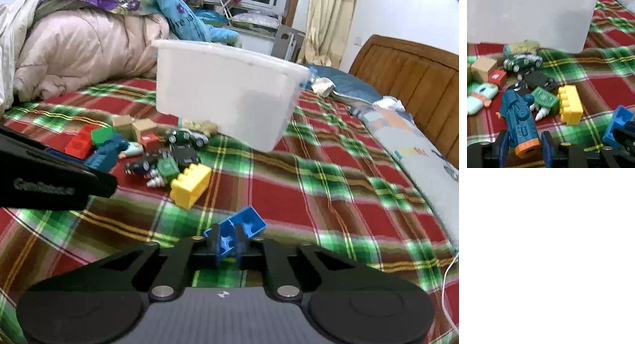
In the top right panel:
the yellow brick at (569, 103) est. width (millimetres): 27
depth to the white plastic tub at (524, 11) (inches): 11.6
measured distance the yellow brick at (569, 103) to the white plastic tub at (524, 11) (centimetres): 17.5
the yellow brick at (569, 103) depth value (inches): 8.5
